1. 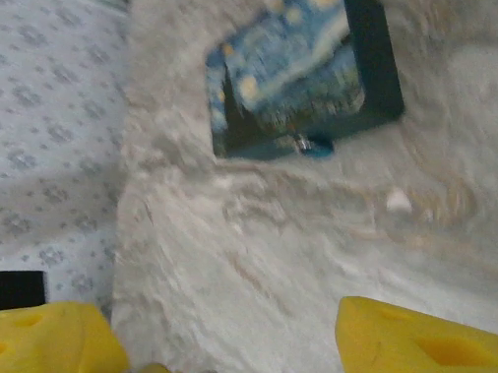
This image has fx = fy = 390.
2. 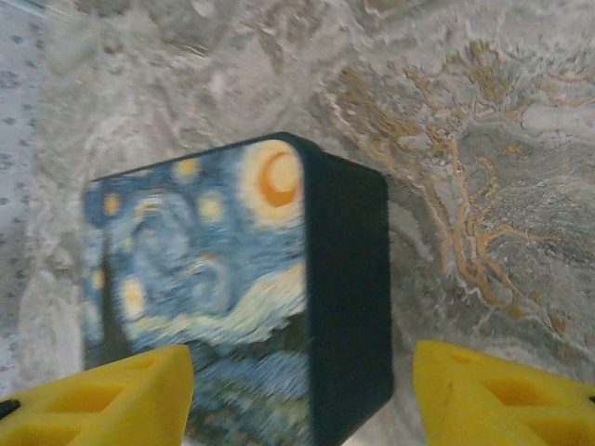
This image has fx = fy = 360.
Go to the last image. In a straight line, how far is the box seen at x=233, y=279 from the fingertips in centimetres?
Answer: ~6.0 cm
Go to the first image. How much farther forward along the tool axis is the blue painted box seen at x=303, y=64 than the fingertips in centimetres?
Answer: ~26.7 cm
